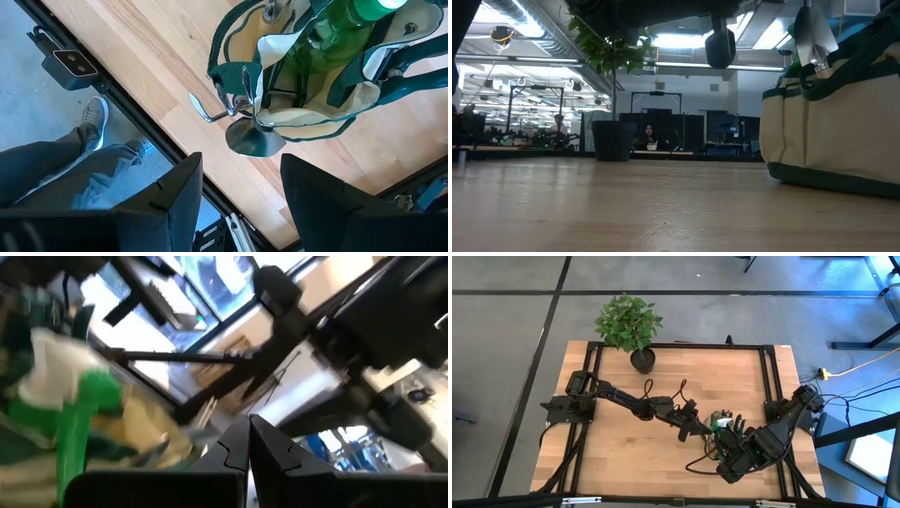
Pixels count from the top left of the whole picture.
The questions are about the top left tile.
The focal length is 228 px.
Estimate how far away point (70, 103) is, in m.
1.258
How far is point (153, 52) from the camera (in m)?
0.317
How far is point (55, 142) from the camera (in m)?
1.019
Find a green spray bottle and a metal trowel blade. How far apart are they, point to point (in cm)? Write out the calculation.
Green spray bottle: pixel (329, 42), depth: about 20.8 cm
Metal trowel blade: pixel (255, 137), depth: about 17.6 cm
Gap in the image plane: about 11.2 cm
Depth gap = 20.8 - 17.6 = 3.2 cm
Distance = sqrt(gap in the image plane^2 + depth gap^2) = sqrt(11.2^2 + 3.2^2) = 11.6 cm
